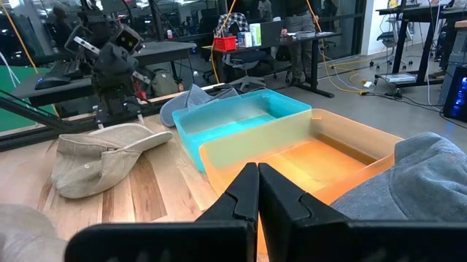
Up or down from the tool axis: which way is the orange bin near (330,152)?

down

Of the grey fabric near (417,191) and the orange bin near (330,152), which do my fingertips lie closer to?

grey fabric

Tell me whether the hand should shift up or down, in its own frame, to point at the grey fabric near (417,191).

down

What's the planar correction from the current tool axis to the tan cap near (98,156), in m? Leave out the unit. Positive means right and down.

(-0.267, 0.138)

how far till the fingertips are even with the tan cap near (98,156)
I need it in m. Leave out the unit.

0.290

